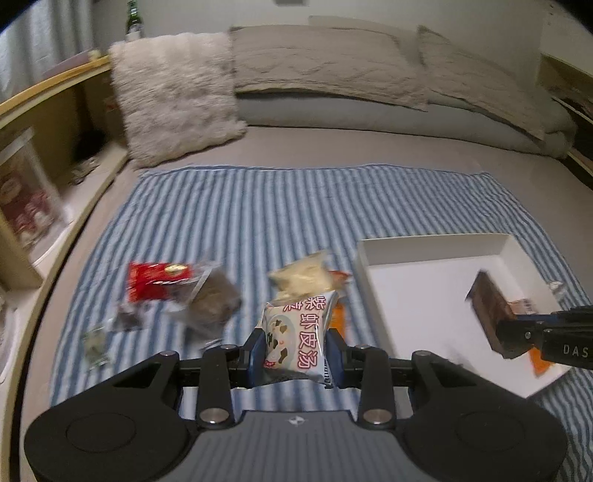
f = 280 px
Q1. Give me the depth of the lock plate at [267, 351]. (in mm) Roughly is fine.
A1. Can't see any lock plate.

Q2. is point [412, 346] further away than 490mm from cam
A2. No.

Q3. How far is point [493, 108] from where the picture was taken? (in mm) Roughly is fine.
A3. 803

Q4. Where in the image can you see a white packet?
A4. [298, 336]

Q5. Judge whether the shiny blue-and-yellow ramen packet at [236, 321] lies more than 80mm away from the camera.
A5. Not in this picture.

